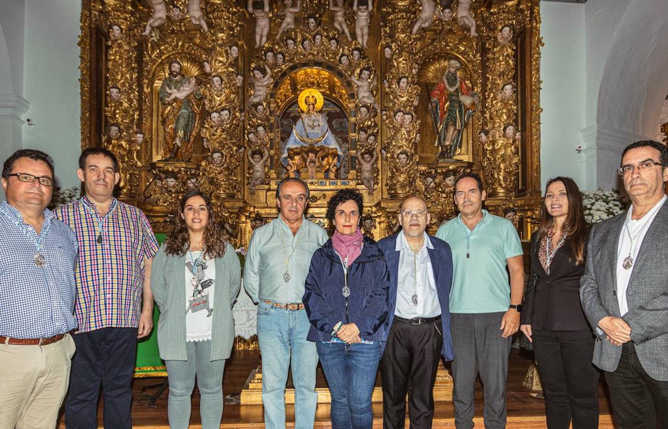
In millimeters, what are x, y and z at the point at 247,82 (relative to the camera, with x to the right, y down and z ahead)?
(-1258, -1926, 7398)

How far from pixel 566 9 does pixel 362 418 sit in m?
7.16

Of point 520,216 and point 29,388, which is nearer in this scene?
point 29,388

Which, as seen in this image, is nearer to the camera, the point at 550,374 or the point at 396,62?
the point at 550,374

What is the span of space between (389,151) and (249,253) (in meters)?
4.38

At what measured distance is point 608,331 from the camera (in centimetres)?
249

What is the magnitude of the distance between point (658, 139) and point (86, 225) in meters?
10.5

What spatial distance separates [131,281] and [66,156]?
195 inches

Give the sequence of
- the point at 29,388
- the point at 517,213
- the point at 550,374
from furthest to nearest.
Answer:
the point at 517,213
the point at 550,374
the point at 29,388

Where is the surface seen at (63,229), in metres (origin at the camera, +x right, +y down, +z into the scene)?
(-1.43, 0.08, 2.69)

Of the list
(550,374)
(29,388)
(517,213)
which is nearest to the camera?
(29,388)

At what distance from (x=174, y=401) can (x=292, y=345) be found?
0.74 m

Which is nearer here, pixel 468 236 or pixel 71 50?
pixel 468 236

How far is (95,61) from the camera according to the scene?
6.85m

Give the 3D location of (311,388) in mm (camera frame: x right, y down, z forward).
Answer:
(-139, 1059, 3072)

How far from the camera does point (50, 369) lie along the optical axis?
2.45 meters

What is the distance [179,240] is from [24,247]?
81cm

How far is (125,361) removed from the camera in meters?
2.95

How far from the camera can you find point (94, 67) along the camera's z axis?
269 inches

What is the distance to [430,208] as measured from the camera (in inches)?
285

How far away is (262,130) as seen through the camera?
23.9 feet

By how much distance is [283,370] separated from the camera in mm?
3090

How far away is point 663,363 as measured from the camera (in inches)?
92.7
